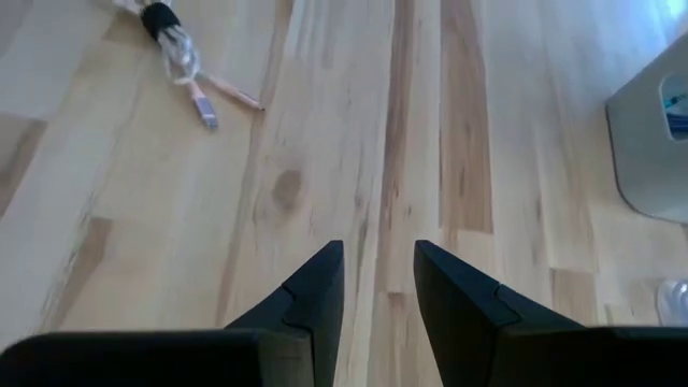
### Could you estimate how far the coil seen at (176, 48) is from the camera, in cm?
~23.9 cm.

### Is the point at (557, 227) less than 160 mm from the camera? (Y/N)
N.

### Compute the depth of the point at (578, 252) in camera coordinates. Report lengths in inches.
~10.5 in.

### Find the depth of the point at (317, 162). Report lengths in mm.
~248 mm.

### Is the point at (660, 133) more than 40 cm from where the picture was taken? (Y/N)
N.

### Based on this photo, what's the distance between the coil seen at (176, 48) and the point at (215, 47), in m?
~0.032 m.

